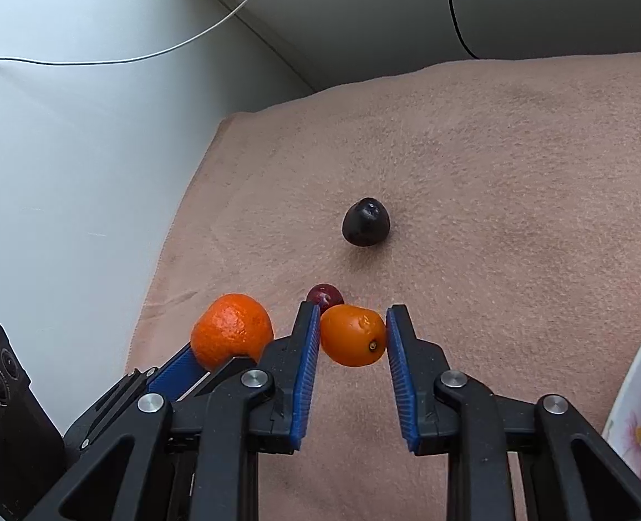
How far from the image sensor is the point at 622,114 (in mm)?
115

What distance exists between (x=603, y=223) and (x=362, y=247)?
5.25 inches

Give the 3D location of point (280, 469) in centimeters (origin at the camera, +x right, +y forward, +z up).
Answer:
(-2.6, 17.8, -12.7)

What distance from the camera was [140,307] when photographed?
0.339 m

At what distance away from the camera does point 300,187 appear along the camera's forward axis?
0.828ft

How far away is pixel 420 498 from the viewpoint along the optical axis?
0.127m

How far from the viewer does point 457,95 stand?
0.188 metres

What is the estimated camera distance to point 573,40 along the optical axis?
0.219 metres

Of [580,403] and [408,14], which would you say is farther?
[408,14]

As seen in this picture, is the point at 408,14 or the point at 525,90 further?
the point at 408,14

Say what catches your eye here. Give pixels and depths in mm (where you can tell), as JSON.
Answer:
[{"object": "dark plum", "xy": [366, 222], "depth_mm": 179}, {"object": "small kumquat", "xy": [354, 336], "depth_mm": 119}, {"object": "small red fruit", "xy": [325, 296]}, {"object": "wall", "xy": [42, 155]}]

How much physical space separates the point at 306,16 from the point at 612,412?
18.07 inches

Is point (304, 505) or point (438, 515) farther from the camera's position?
point (304, 505)

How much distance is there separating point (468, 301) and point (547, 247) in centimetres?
4.6

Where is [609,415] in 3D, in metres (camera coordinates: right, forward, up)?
(0.113, 0.090, -0.068)

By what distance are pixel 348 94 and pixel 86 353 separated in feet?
1.192

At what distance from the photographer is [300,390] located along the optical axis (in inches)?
3.30

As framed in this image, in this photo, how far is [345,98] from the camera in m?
0.258
